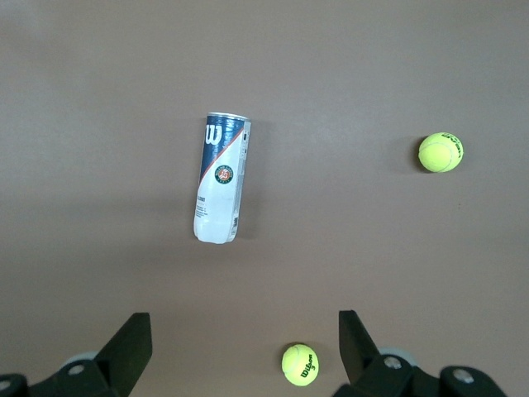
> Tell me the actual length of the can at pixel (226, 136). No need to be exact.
Around 21 cm, longest side.
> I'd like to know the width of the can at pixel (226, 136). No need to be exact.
About 7 cm.
